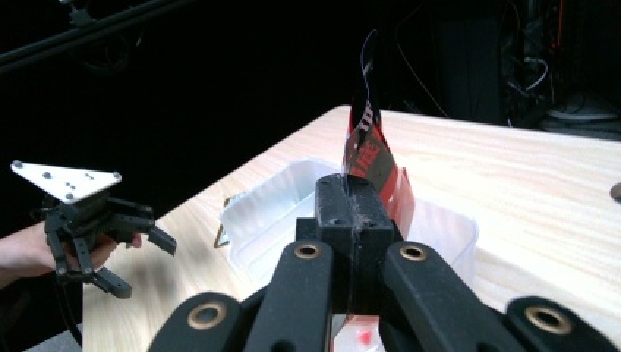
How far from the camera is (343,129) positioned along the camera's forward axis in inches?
24.96

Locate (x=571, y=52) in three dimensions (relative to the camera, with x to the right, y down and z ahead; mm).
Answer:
(1193, -564, 1440)

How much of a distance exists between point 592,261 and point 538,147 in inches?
7.15

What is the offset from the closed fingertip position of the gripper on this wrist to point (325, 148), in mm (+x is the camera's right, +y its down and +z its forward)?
(20, -56, 478)

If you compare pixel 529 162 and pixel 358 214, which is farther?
pixel 529 162

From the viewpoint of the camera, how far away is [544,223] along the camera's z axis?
12.05 inches

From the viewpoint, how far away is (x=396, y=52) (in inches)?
55.87

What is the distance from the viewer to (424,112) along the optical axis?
1523mm

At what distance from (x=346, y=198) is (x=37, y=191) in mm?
1158

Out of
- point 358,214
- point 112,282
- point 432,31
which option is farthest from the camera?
point 432,31

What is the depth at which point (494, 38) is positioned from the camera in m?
1.151

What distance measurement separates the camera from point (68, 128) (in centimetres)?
91.5

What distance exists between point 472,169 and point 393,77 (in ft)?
3.863

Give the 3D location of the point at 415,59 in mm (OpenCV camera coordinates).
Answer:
(466, -517, 1408)

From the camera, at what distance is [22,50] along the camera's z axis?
80.6 cm

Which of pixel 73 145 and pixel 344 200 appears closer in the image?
pixel 344 200

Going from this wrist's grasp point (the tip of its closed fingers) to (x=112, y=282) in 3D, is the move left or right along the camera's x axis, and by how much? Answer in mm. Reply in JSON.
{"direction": "left", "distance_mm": 216}

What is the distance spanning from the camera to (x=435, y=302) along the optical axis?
55mm

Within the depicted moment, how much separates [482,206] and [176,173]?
998mm

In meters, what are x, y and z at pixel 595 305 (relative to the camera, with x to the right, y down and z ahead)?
(0.212, 0.096, 0.235)

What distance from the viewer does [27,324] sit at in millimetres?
1099

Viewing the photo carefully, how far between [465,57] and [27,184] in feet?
5.085

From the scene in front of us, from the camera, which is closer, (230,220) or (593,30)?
(230,220)

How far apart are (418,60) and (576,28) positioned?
0.718 meters

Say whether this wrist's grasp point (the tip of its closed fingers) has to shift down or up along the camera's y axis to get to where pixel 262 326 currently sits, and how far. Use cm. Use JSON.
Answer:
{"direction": "down", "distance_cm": 1.7}

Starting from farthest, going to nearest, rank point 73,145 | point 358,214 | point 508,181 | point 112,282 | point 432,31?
point 432,31
point 73,145
point 508,181
point 112,282
point 358,214

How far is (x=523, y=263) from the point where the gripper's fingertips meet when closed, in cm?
25.7
